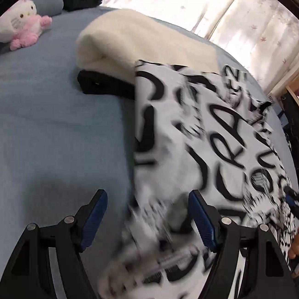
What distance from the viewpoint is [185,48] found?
0.21 metres

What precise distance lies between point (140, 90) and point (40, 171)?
14.0 centimetres

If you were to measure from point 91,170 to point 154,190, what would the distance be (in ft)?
0.23

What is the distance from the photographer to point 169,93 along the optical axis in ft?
0.49

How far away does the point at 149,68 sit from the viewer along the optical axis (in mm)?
148

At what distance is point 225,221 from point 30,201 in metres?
0.17

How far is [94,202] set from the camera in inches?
3.56

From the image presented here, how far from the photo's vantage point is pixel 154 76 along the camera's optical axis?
14.7cm

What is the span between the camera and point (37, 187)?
0.11 metres

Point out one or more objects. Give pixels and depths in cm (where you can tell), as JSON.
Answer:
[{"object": "cream folded garment", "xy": [142, 39], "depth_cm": 16.0}, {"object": "printed jacket", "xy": [204, 138]}, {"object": "plush toy", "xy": [20, 25]}]

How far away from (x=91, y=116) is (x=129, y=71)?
0.08 meters

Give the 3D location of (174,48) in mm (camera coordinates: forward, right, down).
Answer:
(192, 43, -172)

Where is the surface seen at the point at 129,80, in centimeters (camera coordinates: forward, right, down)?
(18.2, -2.7, -9.8)

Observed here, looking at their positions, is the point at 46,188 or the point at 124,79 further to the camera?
the point at 124,79

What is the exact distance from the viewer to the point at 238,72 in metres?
0.36

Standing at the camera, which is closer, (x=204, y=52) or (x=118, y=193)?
(x=118, y=193)

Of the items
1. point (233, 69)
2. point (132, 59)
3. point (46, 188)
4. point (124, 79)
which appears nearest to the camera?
point (46, 188)

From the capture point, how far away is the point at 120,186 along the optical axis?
0.15 meters
